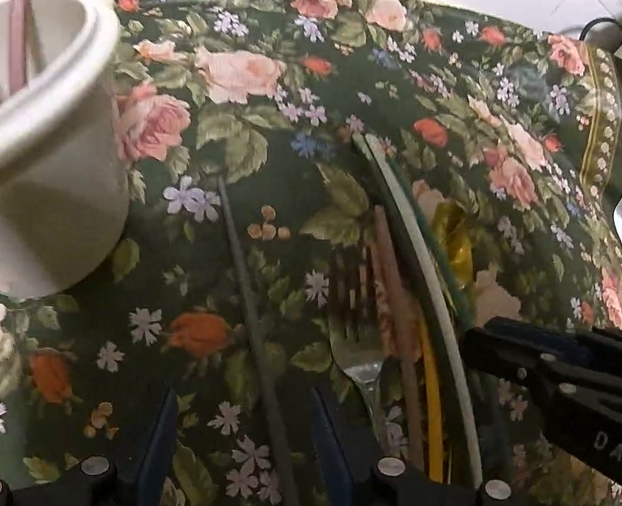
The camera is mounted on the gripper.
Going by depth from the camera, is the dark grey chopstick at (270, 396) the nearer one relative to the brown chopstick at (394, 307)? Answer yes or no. Yes.
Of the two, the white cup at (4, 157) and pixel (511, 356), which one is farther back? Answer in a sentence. In terms of distance to the camera, between the white cup at (4, 157) and pixel (511, 356) the larger belongs to pixel (511, 356).
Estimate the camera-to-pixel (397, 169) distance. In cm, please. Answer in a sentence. Along the camera's viewing axis, pixel (397, 169) is 20.4 cm out.
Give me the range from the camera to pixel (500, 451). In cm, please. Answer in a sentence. Pixel (500, 451) is at a depth of 15.8 cm.
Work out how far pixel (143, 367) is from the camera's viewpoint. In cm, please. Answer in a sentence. Pixel (143, 367) lies at roughly 12.3 cm from the camera.
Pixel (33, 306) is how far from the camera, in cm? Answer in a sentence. The camera sees pixel (33, 306) at a depth of 11.8 cm.
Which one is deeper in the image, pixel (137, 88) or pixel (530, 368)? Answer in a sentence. Comparing how far pixel (530, 368) and pixel (137, 88) are from the camera, the farther is pixel (137, 88).
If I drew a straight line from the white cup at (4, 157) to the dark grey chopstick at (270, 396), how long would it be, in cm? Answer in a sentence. A string stretched from the white cup at (4, 157) to the dark grey chopstick at (270, 396) would measure 12.1 cm.
